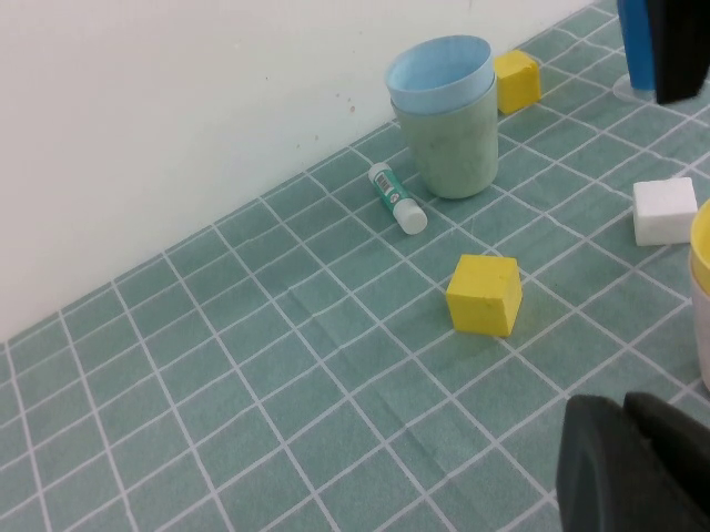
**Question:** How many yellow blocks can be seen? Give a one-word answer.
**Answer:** Two

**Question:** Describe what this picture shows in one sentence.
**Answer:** Coloured cups, small blocks and a green and white tube sit on a green surface marked with a pale grid, next to a white wall, with dark gripper parts at the right edge.

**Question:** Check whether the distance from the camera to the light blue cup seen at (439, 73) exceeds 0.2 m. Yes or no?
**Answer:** yes

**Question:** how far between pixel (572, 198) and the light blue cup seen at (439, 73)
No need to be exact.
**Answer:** about 0.13 m

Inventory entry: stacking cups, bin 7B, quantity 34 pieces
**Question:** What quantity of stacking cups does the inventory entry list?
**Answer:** The entry lists 34 pieces.

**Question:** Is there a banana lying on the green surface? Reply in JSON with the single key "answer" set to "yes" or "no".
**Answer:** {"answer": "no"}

